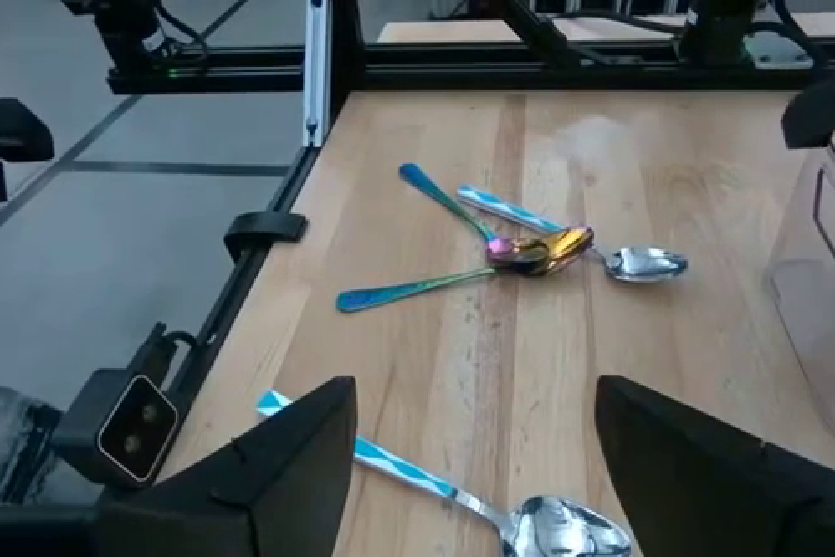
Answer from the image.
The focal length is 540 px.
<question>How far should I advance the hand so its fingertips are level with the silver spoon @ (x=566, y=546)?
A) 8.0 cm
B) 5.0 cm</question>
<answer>A</answer>
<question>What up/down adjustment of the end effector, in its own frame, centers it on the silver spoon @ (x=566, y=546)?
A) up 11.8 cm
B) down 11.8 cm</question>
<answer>B</answer>
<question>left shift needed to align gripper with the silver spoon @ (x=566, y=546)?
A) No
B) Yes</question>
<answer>A</answer>
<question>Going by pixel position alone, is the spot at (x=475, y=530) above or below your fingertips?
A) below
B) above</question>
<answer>A</answer>
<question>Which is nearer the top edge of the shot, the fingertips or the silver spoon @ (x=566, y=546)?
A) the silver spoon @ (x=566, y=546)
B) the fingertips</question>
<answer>B</answer>
